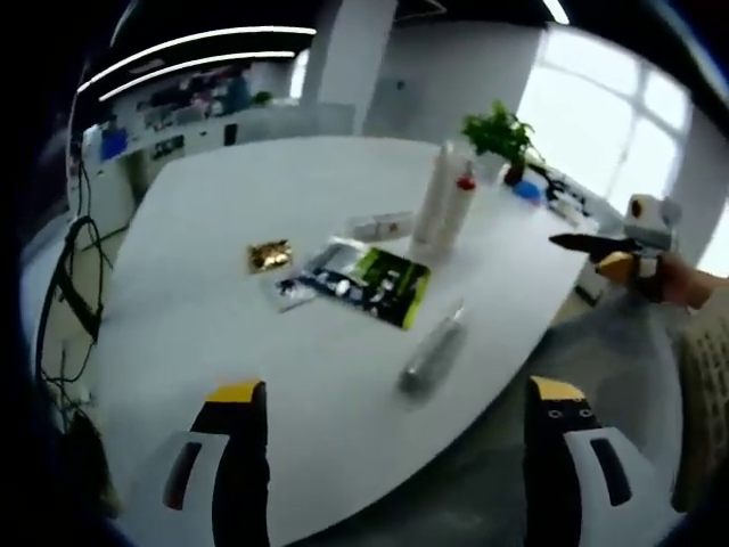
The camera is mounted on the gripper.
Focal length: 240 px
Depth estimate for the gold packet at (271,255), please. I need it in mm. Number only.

305

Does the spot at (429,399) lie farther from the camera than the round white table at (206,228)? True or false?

False

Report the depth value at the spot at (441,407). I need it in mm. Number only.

201

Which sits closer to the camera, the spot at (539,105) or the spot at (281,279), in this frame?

spot at (281,279)

